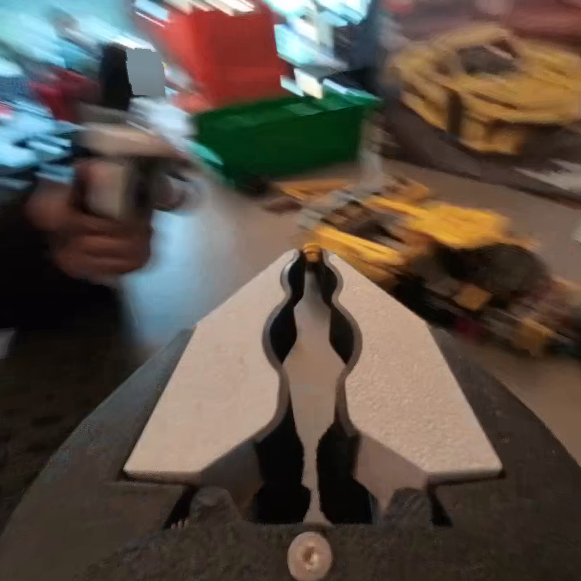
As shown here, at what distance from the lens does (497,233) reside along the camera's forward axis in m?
0.275

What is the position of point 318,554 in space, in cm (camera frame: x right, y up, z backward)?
(0.4, -3.6, -5.1)

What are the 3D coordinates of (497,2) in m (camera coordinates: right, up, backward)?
(0.251, 0.346, -0.446)

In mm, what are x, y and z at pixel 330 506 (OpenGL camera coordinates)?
(21, -111, -191)

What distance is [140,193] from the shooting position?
30.5cm

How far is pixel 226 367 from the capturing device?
0.085 meters

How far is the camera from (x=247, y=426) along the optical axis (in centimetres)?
7.1

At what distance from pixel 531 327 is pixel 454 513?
0.230 m

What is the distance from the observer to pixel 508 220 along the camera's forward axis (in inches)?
16.91

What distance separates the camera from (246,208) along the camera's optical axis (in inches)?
22.15

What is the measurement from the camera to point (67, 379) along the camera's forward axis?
0.904 feet

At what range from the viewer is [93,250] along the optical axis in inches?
12.47

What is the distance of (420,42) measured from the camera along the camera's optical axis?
546 millimetres
